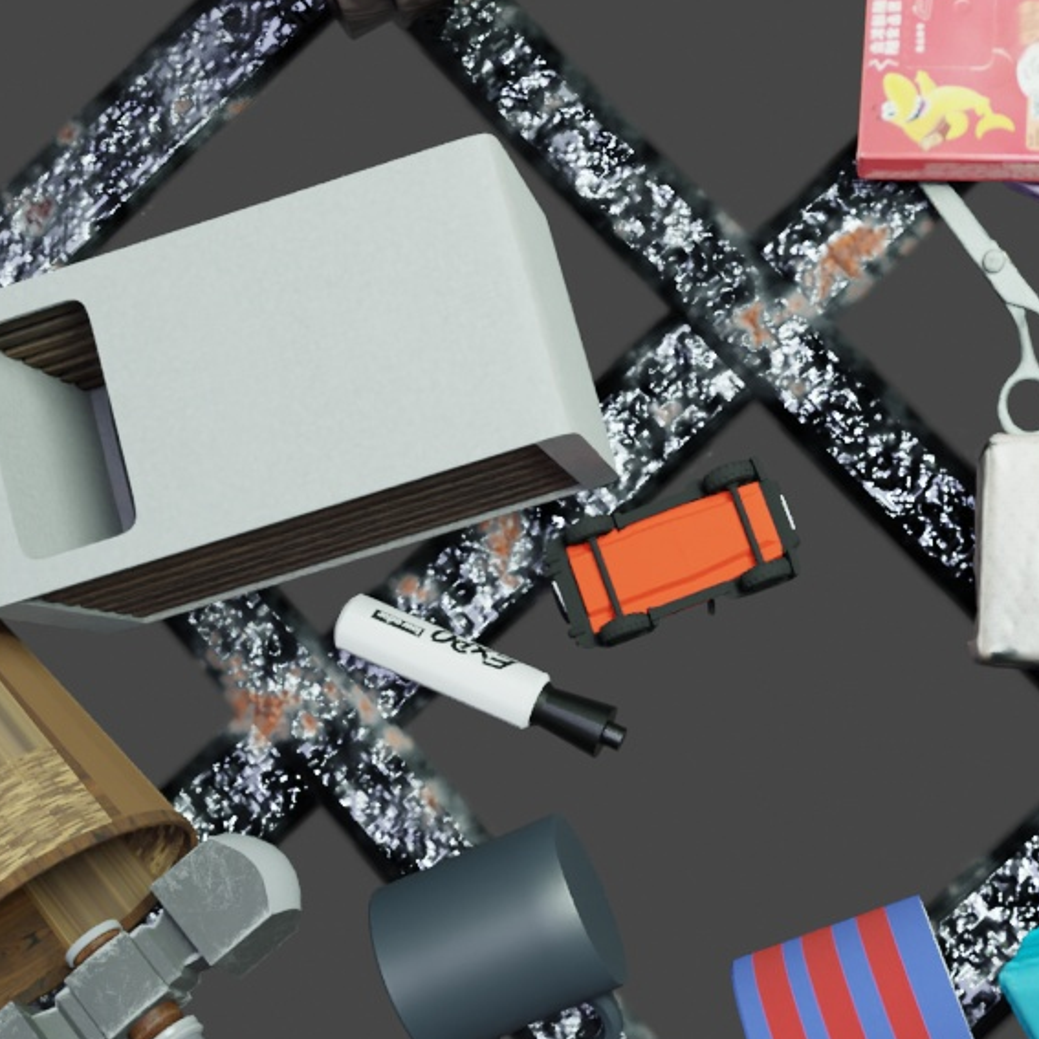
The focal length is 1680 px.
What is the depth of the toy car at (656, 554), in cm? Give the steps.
Opposite edges: (556, 598), (789, 511)
Real size ≈ 9.9 cm
Size in the image = √((789 − 556)² + (598 − 511)²) = 249 px
Distance = focal length × real size / size in the image = 1680 × 9.9 / 249 = 66.8 cm
